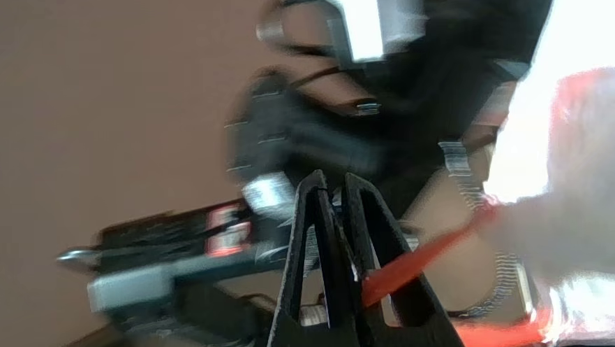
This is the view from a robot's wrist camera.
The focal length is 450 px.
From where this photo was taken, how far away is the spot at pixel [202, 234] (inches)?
Roughly 12.6 inches.
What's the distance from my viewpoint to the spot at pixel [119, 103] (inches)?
The spot at pixel [119, 103] sits about 29.3 inches away.
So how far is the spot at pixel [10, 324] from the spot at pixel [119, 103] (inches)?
Looks like 16.9 inches.
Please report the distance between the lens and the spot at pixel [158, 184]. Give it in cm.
About 78.6 centimetres from the camera.
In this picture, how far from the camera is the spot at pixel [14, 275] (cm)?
Roughly 74.2 centimetres.
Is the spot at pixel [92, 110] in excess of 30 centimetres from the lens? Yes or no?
yes
